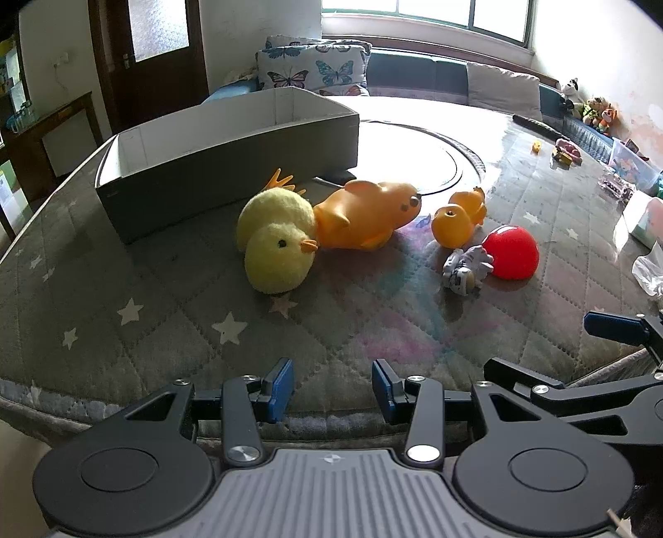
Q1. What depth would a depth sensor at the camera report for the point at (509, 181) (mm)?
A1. 357mm.

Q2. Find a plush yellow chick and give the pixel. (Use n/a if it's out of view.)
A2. (276, 242)

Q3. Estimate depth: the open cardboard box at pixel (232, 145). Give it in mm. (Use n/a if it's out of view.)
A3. Approximately 253mm.

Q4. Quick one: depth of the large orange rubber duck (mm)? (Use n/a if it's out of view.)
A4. I'd estimate 232mm.

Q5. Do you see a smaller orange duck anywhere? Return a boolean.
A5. True

